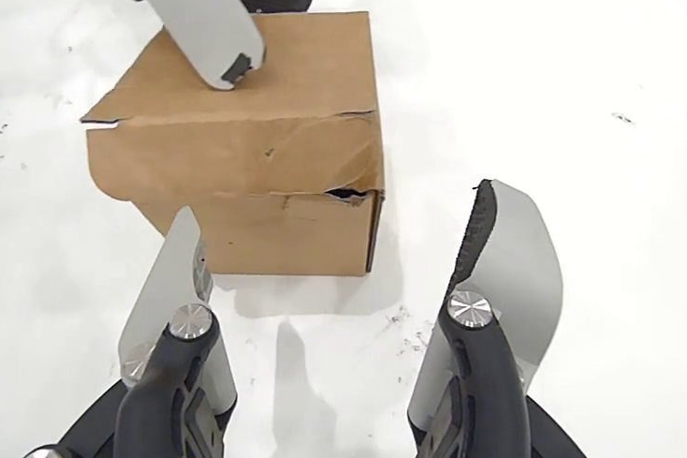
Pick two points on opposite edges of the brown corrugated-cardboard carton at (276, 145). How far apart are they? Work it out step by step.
True size ≈ 8.6 cm
Endpoints: (88, 152), (381, 142)
Apparent size = √((381 - 88)² + (152 - 142)²) = 293 px
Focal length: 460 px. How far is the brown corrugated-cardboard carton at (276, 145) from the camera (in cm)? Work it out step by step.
Depth = focal length · true size / apparent size = 460 · 8.6 / 293 = 13.5 cm
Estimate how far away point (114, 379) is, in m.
0.195
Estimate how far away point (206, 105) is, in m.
0.134
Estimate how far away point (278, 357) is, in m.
0.196
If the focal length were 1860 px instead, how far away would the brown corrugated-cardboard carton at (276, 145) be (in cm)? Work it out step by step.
Depth = focal length · true size / apparent size = 1860 · 8.6 / 293 = 54.6 cm
